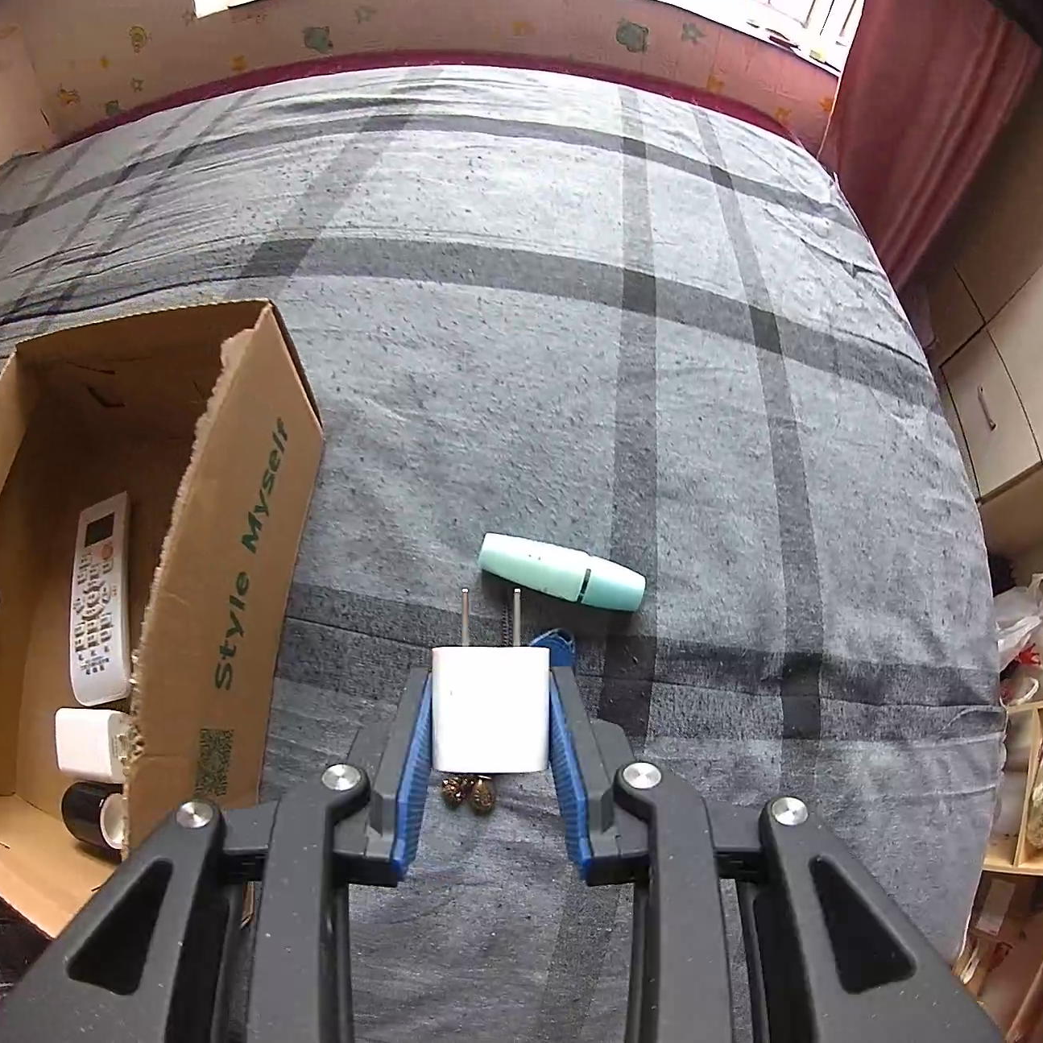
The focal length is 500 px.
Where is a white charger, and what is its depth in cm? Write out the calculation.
Location: (489, 692)
Edge pixels: (431, 681), (548, 681)
Size in the image = 548 - 431 = 117 px
Physical size ≈ 2.6 cm
Distance from the camera = focal length × physical size / size in the image = 500 × 2.6 / 117 = 11.1 cm
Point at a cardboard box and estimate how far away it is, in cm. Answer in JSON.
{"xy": [188, 411], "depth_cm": 25.9}
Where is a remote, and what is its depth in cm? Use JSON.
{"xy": [99, 579], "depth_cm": 23.0}
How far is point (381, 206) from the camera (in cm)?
36.9
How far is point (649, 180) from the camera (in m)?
0.41
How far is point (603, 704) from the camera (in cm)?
24.4
